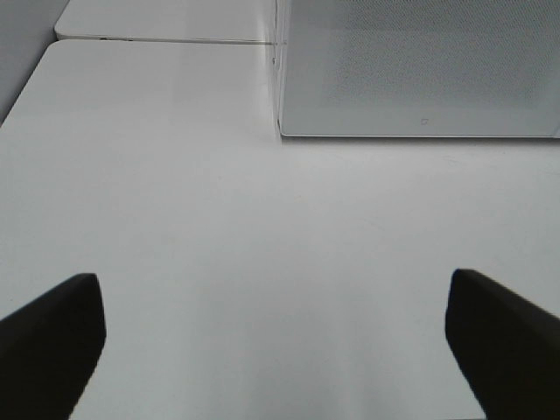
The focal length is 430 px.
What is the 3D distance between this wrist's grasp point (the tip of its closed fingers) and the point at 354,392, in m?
0.25

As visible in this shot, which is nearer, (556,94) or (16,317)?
(16,317)

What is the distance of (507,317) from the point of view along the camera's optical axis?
95 mm

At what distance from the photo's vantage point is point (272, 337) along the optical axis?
36.1 centimetres

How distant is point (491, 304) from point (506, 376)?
0.01 meters

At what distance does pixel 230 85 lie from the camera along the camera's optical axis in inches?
23.66

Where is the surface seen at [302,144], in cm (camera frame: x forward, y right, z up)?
(51.8, 2.9, 5.5)

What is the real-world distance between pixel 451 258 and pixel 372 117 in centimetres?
17.5

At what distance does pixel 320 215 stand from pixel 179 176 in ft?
0.54

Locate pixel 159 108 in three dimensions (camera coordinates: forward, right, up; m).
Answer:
(0.565, -0.155, 0.107)

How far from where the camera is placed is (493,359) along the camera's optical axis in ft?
0.33

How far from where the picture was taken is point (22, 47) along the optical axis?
0.60 m

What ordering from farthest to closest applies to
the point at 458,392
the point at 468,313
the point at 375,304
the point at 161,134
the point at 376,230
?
the point at 161,134 > the point at 376,230 > the point at 375,304 > the point at 458,392 > the point at 468,313

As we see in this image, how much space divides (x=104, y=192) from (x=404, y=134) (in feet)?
1.13

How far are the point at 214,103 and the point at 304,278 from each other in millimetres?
284

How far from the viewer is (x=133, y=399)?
0.33m

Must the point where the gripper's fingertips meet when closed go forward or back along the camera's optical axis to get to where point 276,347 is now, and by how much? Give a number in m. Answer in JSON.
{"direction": "forward", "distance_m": 0.234}

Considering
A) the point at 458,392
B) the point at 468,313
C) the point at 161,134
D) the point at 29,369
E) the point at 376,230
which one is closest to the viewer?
the point at 29,369

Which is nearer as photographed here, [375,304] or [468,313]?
[468,313]

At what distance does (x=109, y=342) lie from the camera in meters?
0.36

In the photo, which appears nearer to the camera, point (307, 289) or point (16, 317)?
point (16, 317)

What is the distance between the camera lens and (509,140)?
20.66 inches

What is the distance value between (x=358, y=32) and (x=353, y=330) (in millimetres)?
271

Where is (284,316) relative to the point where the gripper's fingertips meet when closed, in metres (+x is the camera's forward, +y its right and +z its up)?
(0.253, 0.006, -0.077)

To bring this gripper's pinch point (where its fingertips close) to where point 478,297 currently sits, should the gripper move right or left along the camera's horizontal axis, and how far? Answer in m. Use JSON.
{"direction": "right", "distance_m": 0.049}

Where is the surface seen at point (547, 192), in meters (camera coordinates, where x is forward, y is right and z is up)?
(0.470, 0.290, -0.001)

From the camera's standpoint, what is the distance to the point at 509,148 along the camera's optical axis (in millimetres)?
516
